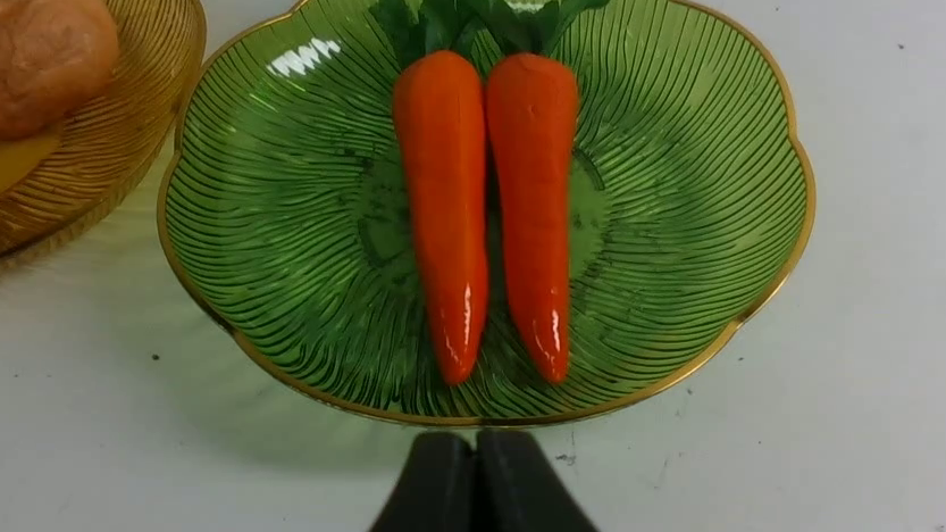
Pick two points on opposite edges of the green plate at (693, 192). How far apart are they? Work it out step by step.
Actual size ≈ 24.9 cm
Opposite edges: (160, 206), (810, 171)
Size in the image = √((810 − 160)² + (206 − 171)²) = 651 px
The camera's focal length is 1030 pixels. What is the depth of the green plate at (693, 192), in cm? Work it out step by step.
Distance = focal length × actual size ÷ size in the image = 1030 × 24.9 ÷ 651 = 39.4 cm
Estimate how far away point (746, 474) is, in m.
0.359
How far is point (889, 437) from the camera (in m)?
0.365
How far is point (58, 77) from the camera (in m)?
0.435
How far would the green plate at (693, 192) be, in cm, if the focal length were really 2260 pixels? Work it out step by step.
Distance = focal length × actual size ÷ size in the image = 2260 × 24.9 ÷ 651 = 86.4 cm
